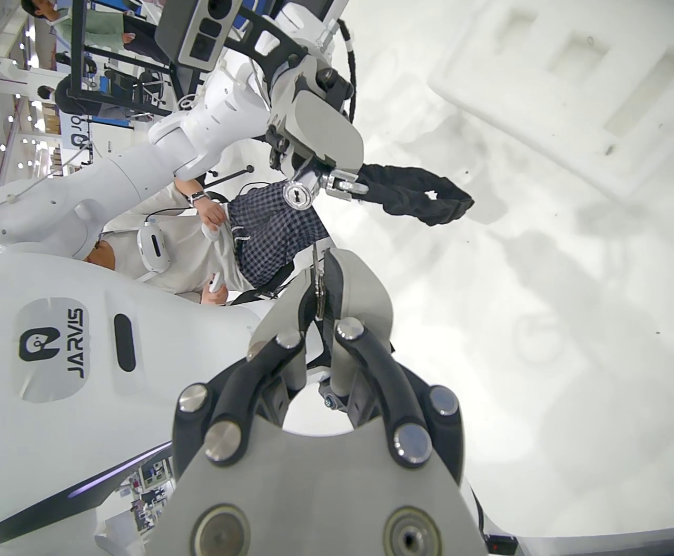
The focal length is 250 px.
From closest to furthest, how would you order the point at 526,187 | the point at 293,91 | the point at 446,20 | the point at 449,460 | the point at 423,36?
the point at 449,460 < the point at 293,91 < the point at 526,187 < the point at 446,20 < the point at 423,36

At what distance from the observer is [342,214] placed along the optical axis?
1.879 ft

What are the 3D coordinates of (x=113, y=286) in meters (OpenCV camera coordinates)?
(-0.269, 0.021, 0.307)

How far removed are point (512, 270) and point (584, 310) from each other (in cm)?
9.7

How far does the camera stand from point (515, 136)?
0.307m

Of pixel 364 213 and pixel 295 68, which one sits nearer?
pixel 295 68

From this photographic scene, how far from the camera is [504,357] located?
366 mm

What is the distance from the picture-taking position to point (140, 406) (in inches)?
10.41

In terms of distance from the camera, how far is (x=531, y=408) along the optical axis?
0.344 meters

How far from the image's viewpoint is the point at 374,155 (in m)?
0.494

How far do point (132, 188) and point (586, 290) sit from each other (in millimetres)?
676

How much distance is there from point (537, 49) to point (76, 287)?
0.614 m

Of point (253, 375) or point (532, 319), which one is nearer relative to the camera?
point (253, 375)

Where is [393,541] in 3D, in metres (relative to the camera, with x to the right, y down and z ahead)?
(0.013, 0.052, 0.044)

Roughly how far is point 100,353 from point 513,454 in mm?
574

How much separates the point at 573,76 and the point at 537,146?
0.085 m

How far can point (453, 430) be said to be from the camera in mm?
64

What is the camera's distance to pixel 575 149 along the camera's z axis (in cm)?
26.3

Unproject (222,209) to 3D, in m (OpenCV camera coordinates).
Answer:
(-0.389, -0.225, 0.932)

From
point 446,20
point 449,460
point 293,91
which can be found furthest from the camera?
point 446,20

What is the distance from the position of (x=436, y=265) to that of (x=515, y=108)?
247 millimetres

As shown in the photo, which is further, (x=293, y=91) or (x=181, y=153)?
(x=181, y=153)

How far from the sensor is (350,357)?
0.076 meters
